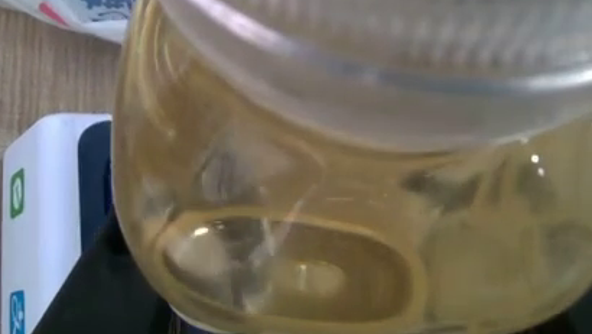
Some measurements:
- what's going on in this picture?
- it's a close-up of a see-through, yellowish-tinted container with a pale ridged lid, with a white and dark object on a wooden-looking surface behind it.
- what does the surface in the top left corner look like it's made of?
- it looks like wood, or something with a wood-grain finish.
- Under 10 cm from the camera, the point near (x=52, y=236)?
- no
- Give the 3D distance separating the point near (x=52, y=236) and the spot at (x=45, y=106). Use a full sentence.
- The 3D distance between the point near (x=52, y=236) and the spot at (x=45, y=106) comes to 8.9 cm.
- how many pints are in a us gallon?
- eight pints
